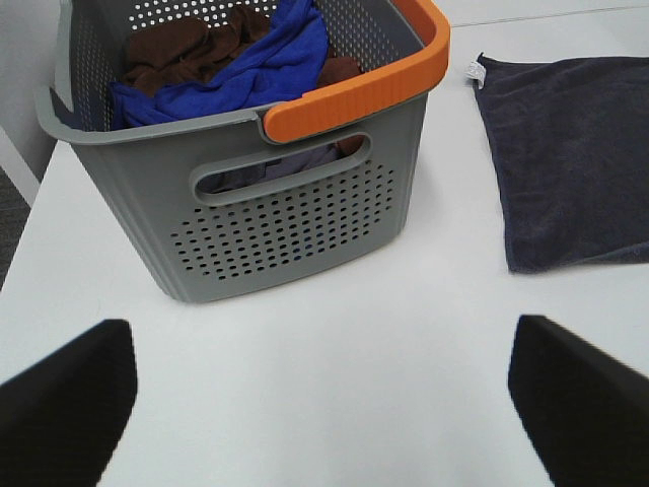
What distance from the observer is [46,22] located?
62.3 centimetres

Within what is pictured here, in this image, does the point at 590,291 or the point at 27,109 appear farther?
the point at 27,109

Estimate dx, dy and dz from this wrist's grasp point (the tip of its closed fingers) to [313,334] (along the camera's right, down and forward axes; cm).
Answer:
(-0.7, 5.8, 27.8)

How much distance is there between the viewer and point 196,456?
13.54 inches

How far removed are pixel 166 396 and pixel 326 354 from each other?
122 millimetres

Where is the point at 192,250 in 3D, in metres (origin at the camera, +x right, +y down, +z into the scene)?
(-0.093, 0.021, 0.359)

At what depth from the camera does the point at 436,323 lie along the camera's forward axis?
398mm

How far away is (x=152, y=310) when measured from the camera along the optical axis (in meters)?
0.423

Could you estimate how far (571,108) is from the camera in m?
0.565

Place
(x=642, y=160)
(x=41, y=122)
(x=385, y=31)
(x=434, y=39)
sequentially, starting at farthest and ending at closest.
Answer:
1. (x=642, y=160)
2. (x=385, y=31)
3. (x=434, y=39)
4. (x=41, y=122)

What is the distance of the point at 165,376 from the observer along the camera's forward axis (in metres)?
0.383

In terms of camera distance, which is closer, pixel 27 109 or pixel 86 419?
pixel 86 419

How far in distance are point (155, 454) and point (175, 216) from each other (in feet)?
0.540

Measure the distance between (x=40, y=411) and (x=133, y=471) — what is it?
0.303 m

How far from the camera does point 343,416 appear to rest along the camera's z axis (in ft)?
1.164

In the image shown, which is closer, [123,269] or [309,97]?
[309,97]

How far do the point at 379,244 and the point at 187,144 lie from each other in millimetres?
207

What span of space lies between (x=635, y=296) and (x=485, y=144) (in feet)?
0.685

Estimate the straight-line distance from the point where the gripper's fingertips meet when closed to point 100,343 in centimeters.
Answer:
4.9

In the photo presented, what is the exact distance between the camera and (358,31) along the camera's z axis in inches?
18.83

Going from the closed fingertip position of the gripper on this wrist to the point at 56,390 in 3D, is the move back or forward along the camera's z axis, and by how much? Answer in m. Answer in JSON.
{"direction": "back", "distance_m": 0.033}

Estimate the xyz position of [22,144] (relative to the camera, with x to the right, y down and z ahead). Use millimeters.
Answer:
(-331, -85, 559)

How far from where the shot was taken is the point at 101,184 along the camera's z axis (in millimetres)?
308

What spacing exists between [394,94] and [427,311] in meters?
0.185

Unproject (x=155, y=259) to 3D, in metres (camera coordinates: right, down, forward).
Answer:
(-0.122, 0.028, 0.366)

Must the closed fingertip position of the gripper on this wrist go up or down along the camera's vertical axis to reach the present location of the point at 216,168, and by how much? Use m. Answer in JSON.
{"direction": "up", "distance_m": 0.063}

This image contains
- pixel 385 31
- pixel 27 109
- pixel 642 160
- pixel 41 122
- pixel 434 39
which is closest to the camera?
pixel 41 122
